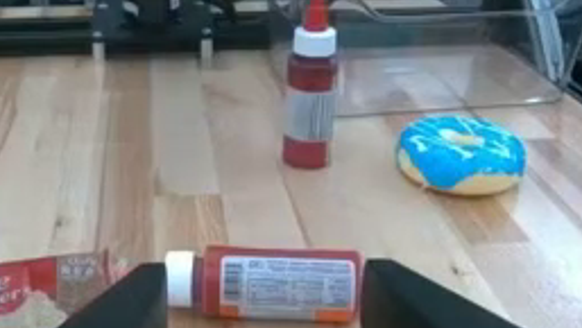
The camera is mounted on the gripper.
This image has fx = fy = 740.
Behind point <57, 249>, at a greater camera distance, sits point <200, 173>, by 9.4 cm.
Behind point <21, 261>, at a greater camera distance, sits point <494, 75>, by 29.3 cm.
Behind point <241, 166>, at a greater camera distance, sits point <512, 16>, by 12.7 cm.
